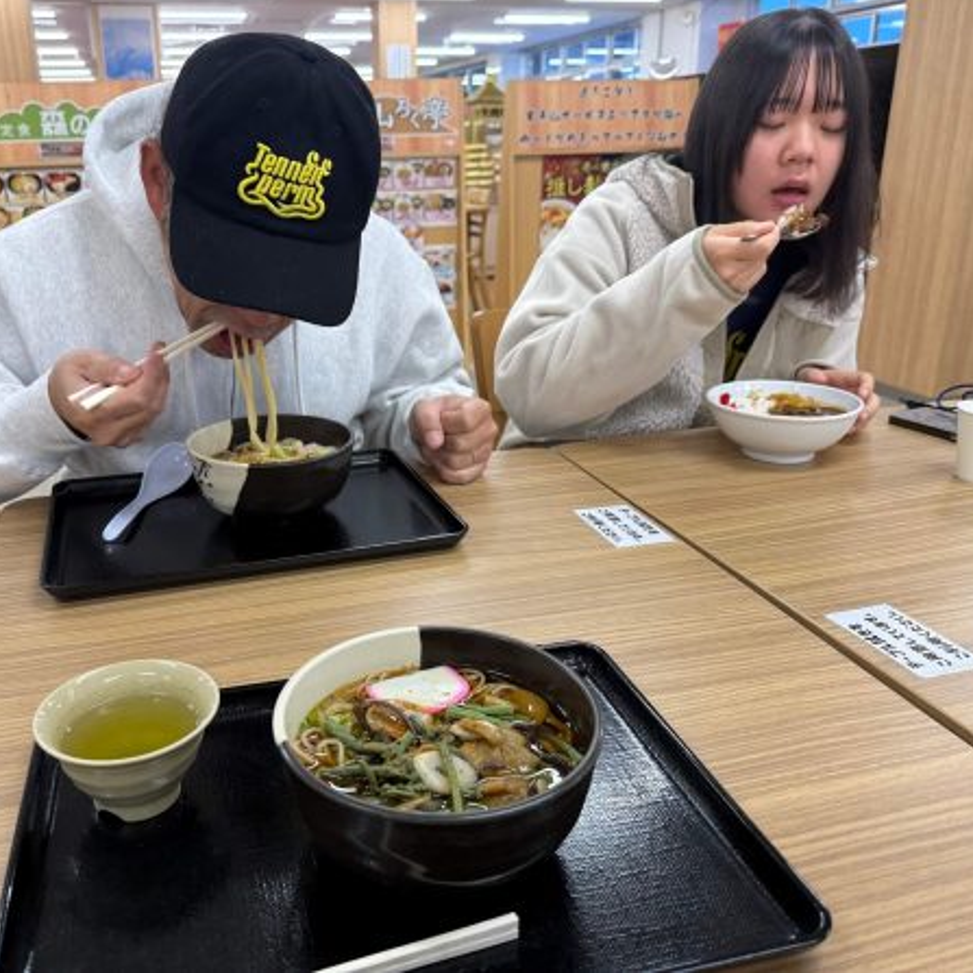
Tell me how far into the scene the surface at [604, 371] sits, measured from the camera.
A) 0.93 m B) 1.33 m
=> B
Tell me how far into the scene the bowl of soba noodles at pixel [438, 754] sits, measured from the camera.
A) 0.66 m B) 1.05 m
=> A
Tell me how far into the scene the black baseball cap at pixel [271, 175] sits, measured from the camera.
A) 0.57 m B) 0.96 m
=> B
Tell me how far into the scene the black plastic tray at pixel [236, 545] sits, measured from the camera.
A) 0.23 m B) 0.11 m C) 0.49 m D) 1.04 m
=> D
